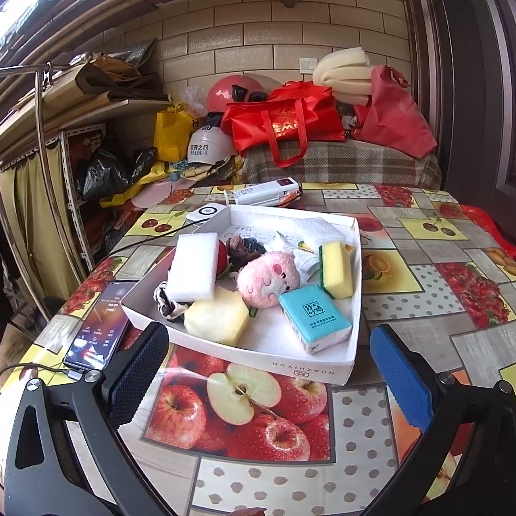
Operator: Before the grasp: does the pink fluffy puff fit within a 0.8 inches grip aperture? Return a boolean.
Robot: false
Operator: What's the physical length of the yellow sponge at (336, 282)?
Robot: 2.7 inches
Operator: How long is the pink fluffy puff physically?
Robot: 2.7 inches
Operator: Between the white foam block at (193, 269) and the teal tissue pack, which is at greater depth?
Robot: the white foam block
